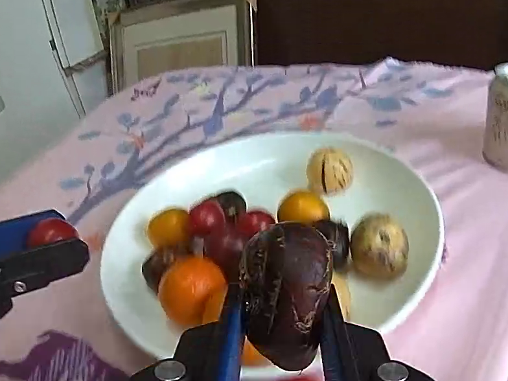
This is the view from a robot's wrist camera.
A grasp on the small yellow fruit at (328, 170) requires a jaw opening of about 1.6in.
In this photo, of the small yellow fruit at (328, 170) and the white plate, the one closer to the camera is the small yellow fruit.
